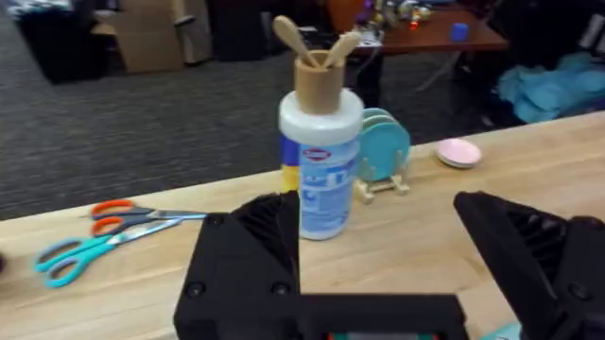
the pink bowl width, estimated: 0.080 metres.
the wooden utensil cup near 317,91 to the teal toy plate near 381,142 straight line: 0.226 metres.
